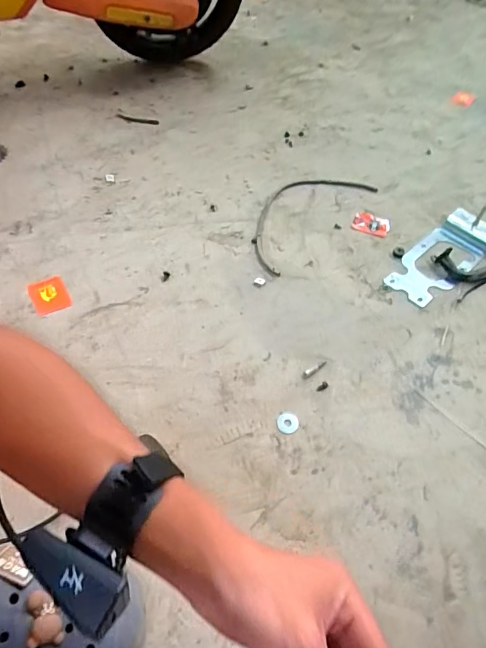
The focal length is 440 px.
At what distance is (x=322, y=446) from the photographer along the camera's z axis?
55.5cm

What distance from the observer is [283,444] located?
554 mm

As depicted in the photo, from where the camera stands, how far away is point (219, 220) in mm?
799

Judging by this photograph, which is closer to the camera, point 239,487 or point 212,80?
point 239,487

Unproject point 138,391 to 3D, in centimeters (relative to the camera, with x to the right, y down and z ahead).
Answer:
(-14.1, 9.1, 58.8)

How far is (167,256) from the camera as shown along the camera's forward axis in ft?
2.409

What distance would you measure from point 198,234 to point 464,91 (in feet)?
2.976

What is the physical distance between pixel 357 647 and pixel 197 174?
801 millimetres

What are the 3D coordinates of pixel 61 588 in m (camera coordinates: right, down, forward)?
(-0.104, 0.151, 0.249)

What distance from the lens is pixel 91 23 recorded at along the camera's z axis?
3.586 feet

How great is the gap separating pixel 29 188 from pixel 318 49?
0.947 m

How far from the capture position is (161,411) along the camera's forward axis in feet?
1.878

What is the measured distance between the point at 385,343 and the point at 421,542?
27.5cm

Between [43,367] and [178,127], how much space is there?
2.728ft

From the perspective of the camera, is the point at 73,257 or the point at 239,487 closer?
the point at 239,487

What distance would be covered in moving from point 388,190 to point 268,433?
602mm

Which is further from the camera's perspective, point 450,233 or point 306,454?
point 450,233

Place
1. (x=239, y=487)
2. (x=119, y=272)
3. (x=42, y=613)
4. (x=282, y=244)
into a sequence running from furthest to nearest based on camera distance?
(x=282, y=244) → (x=119, y=272) → (x=239, y=487) → (x=42, y=613)

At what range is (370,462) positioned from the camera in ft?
1.780

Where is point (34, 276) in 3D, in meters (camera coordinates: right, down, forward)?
(-0.325, -0.074, 0.680)

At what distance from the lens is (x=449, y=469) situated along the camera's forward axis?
541mm

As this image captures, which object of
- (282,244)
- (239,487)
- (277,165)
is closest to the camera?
(239,487)

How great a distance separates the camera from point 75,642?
372 millimetres
